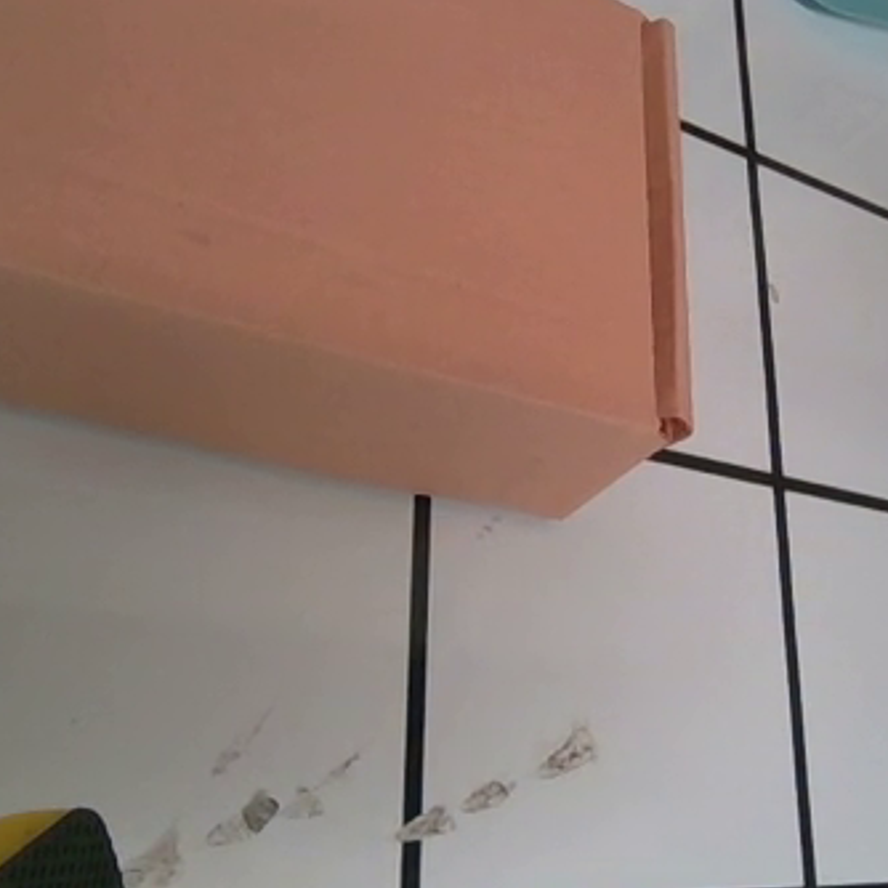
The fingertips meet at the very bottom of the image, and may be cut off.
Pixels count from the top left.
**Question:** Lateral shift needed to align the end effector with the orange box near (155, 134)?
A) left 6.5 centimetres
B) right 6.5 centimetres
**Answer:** A)

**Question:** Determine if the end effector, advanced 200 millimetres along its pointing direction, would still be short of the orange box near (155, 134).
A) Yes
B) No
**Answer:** B)

